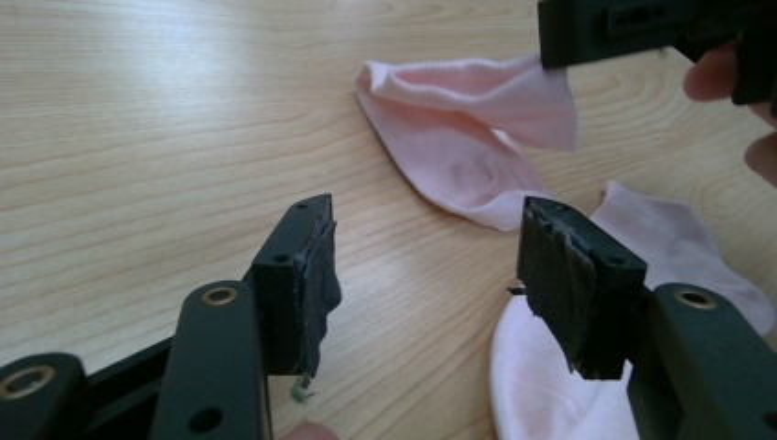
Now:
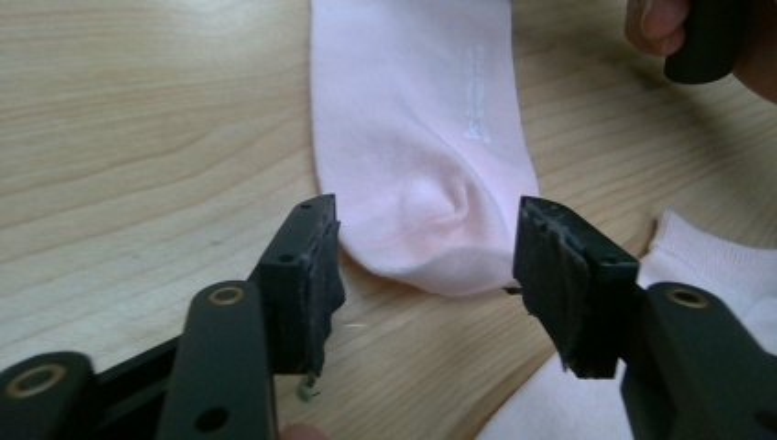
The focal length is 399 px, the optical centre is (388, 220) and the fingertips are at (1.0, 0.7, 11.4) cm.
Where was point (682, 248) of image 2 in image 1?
[623, 204]
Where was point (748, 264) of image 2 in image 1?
[667, 214]
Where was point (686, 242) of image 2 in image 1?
[625, 201]
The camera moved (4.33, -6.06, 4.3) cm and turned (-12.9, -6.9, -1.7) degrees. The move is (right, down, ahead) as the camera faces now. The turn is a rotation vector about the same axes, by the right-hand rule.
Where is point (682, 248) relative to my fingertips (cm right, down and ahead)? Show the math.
Same point in image 1: (623, 204)
Lens distortion: small
Without the rotation = (623, 204) rotated by (12.9, 6.9, 1.7) degrees = (705, 115)
Parallax in y = 115 - 248 = -133 px
Pixels from centre = 115 - 220 = -105 px
Depth = (focal length * move down - pixels from centre * move ahead) / parallax = (399 * (-6.06) - (-105) * 4.3) / (-133) = (-2417.94 - (-451.5)) / (-133) = -1966.44 / (-133) = 14.8 cm
Right of the camera = (x - centre x) * depth / focal length = (682 - 388) * 14.8 / 399 = 10.9 cm
Down from the camera = (y - centre y) * depth / focal length = (248 - 220) * 14.8 / 399 = 1.0 cm
Offset = (right, down, depth) - fingertips = (10.9, 1.0, 14.8) - (1.0, 0.7, 11.4) = (9.9, 0.3, 3.4) cm
Is that point where the fingertips would close? no
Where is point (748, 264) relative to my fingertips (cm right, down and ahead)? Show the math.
Same point in image 1: (667, 214)
Lens distortion: small
Without the rotation = (667, 214) rotated by (12.9, 6.9, 1.7) degrees = (757, 127)
Parallax in y = 127 - 264 = -137 px
Pixels from centre = 127 - 220 = -93 px
Depth = (focal length * move down - pixels from centre * move ahead) / parallax = (399 * (-6.06) - (-93) * 4.3) / (-137) = (-2417.94 - (-399.9)) / (-137) = -2018.04 / (-137) = 14.7 cm
Right of the camera ≈ 13.4 cm
Down from the camera ≈ 1.7 cm
Offset = (right, down, depth) - fingertips = (13.4, 1.7, 14.7) - (1.0, 0.7, 11.4) = (12.4, 1.0, 3.3) cm
Is that point where the fingertips would close? no
